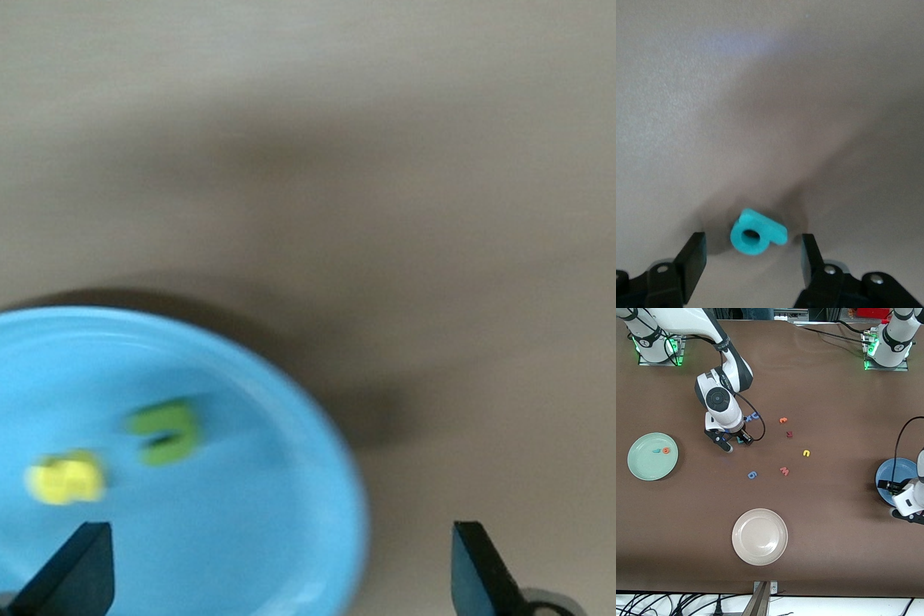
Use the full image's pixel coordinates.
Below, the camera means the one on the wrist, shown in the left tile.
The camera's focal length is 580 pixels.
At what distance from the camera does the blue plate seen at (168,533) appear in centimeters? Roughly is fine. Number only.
24
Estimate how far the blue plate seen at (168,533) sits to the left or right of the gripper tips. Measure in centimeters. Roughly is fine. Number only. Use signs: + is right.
-5
